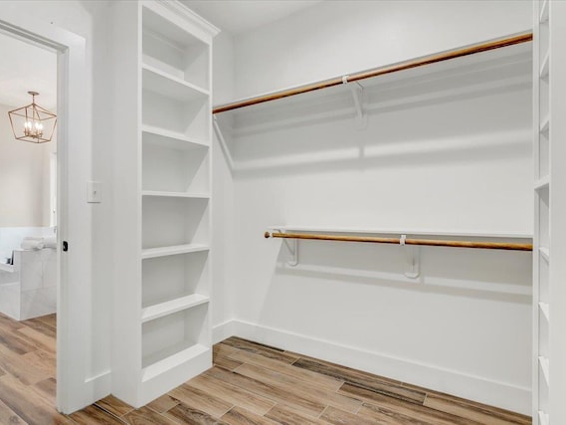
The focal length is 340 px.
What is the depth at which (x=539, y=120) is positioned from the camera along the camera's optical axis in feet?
4.63

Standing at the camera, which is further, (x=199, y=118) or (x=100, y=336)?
(x=199, y=118)

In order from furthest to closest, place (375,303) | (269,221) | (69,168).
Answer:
(269,221)
(375,303)
(69,168)

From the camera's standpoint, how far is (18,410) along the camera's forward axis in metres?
1.72

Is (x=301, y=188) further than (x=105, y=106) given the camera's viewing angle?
Yes

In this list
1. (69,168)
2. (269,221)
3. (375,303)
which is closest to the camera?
(69,168)

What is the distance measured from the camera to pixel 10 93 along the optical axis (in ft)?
13.6

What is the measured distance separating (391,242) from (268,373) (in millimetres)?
1123

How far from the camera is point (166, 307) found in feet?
6.64

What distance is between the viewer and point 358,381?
2.05 metres

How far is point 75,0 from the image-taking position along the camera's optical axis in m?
1.73

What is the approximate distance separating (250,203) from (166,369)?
1.29 metres

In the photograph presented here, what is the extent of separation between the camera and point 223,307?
269 cm

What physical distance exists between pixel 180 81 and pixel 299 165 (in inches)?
37.7

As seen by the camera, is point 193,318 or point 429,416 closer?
point 429,416

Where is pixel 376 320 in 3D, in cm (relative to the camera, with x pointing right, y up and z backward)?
(58, -68, -215)

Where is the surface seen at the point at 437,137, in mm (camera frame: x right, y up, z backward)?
(872, 423, -1960)

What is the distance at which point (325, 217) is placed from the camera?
2.33m

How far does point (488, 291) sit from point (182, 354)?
180 centimetres

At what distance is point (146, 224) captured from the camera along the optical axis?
2.11m

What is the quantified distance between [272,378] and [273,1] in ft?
8.05

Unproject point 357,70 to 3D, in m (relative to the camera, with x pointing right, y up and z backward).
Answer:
(0.47, 0.91, -2.18)

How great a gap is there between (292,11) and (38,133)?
3.33 meters
